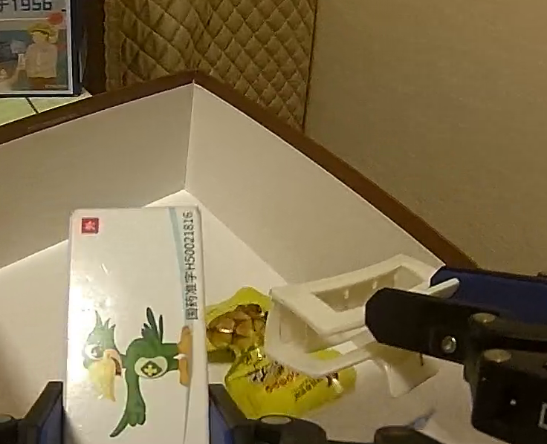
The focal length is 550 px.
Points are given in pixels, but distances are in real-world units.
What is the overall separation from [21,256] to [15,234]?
0.073 feet

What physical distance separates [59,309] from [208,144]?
164 millimetres

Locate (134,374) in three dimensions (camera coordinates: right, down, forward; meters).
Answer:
(-0.034, 0.038, 0.131)

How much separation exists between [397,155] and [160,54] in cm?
41.0

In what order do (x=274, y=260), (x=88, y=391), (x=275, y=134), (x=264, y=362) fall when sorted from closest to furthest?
(x=88, y=391) < (x=264, y=362) < (x=275, y=134) < (x=274, y=260)

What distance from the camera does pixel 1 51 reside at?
1.602 ft

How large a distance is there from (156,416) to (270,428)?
3.8cm

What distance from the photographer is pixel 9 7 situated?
460 mm

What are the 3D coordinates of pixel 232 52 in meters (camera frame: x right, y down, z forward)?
(-0.053, -0.248, 0.787)

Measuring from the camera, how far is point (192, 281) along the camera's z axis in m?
0.144

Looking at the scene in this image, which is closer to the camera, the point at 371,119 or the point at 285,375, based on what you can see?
the point at 285,375

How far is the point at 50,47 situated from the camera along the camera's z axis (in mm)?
501

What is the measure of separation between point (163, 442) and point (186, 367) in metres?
0.020

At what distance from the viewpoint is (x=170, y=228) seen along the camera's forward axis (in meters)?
0.149

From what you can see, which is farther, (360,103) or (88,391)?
(360,103)

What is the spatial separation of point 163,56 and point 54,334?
46.5 cm

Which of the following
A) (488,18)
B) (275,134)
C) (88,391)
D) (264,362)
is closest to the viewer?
(88,391)

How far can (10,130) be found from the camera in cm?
30.2

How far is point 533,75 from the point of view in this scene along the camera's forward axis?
66.8 cm

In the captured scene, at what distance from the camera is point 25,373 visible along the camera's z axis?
30.2 cm

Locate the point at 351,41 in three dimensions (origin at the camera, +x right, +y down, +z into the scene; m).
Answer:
(0.136, -0.288, 0.863)

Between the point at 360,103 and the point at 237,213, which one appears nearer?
the point at 237,213

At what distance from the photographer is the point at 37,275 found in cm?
36.0
